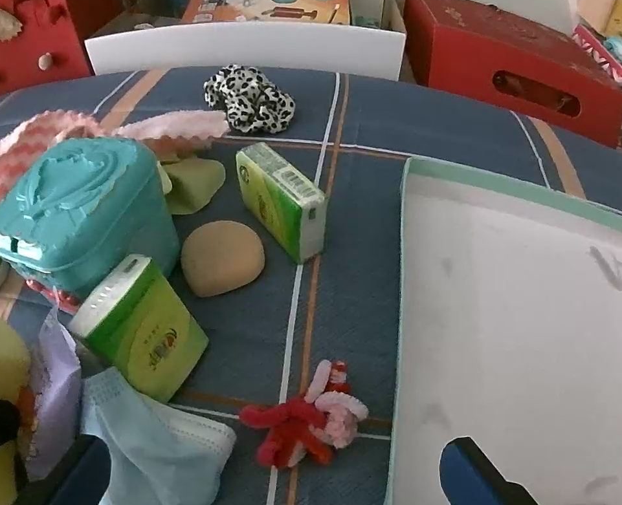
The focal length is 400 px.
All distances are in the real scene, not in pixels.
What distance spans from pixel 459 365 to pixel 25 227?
228mm

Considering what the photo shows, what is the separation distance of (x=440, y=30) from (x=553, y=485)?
0.495m

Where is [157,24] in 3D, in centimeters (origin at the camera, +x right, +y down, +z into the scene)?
(-20.3, -33.6, 47.3)

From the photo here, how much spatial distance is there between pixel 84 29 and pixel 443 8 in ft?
1.648

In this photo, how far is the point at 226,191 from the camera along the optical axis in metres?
0.274

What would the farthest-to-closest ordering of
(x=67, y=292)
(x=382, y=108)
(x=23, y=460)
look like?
(x=382, y=108)
(x=67, y=292)
(x=23, y=460)

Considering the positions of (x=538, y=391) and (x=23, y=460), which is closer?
(x=23, y=460)

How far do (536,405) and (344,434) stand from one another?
0.384 ft

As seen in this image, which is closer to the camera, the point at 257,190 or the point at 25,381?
the point at 25,381

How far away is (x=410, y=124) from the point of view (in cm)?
34.3

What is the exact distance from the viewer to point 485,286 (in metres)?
0.231

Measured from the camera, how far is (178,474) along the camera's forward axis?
13.5 cm

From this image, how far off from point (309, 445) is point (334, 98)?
30.9 centimetres

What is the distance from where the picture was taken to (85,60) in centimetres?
44.1

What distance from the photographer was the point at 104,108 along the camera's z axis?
352 millimetres

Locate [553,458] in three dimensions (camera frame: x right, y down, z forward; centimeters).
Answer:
(13.6, 10.3, 16.6)

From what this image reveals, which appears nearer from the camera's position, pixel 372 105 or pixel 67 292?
pixel 67 292

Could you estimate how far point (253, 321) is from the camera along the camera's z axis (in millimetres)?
212

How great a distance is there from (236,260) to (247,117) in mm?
143

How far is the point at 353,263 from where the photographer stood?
0.784 ft

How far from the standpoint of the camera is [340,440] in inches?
6.11

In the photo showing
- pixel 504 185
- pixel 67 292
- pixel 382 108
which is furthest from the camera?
pixel 382 108

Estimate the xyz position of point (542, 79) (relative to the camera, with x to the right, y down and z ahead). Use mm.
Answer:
(322, -253, 450)
